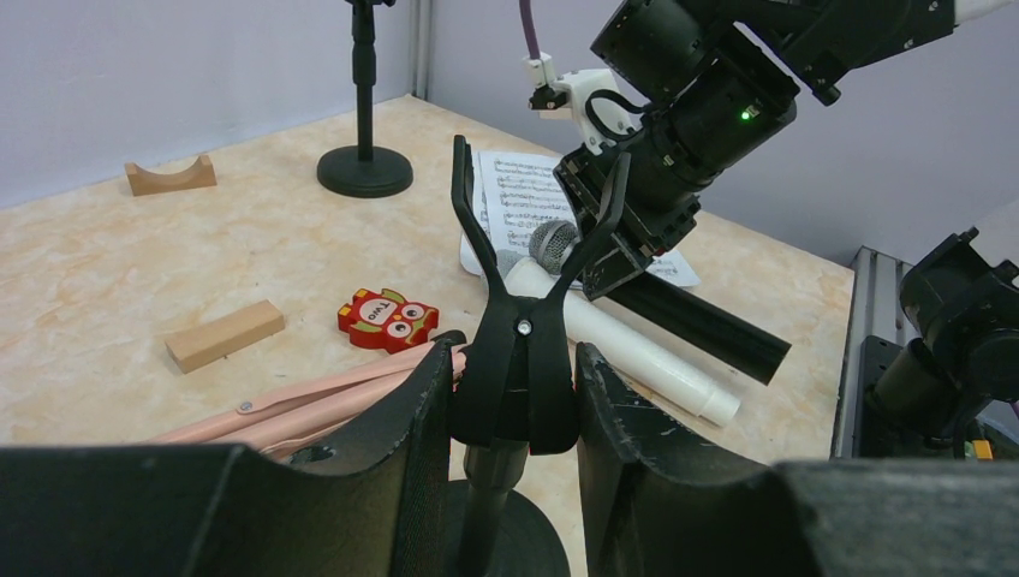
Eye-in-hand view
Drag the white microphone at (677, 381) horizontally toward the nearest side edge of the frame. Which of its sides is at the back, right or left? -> Left
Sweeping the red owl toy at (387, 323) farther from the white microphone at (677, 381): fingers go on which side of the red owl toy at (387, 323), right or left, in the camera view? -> Right
